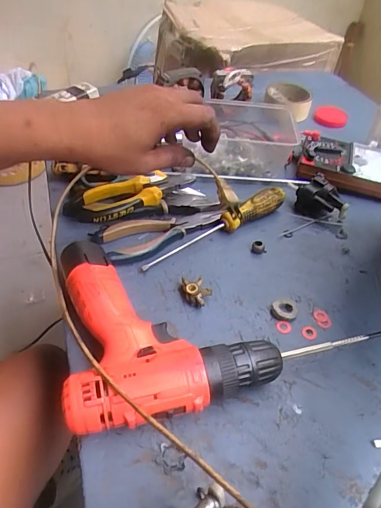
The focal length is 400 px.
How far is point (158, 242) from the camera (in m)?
0.470
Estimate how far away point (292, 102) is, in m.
0.707
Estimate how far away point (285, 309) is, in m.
0.413
